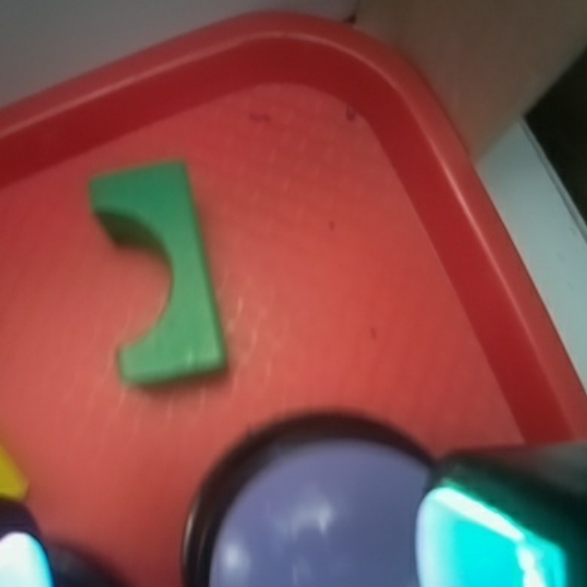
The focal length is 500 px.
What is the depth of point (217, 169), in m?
0.172
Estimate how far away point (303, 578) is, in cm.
12.0
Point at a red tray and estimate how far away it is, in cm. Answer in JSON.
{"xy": [377, 294], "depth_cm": 16.6}
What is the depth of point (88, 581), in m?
0.145
